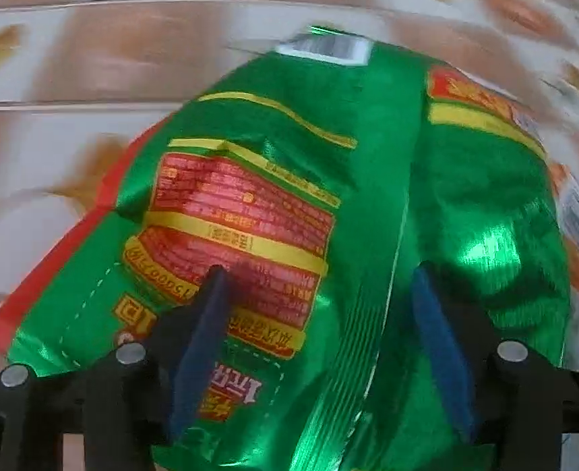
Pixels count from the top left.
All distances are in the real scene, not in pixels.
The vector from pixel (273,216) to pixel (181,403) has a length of 5.7 centimeters.
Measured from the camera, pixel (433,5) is 25.9 centimeters away.
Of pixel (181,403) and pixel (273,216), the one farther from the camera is pixel (273,216).
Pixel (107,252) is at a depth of 10.9 centimeters.
